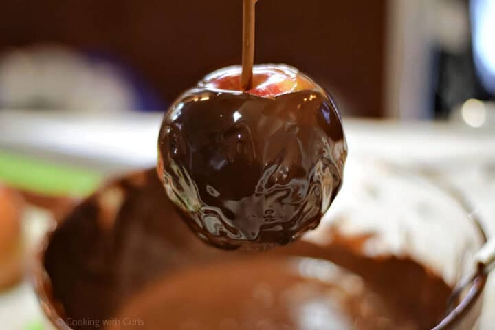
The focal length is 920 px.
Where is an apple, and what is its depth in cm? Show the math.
Location: (252, 157)
Endpoints: (170, 198), (339, 114)
Apparent span = √((339 - 170)² + (198 - 114)²) = 189 px
Physical span ≈ 7.8 cm
Depth = focal length · physical span / apparent span = 920 · 7.8 / 189 = 38.0 cm
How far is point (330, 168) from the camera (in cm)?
38.9
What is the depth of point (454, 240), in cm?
48.2
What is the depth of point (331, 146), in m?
0.385
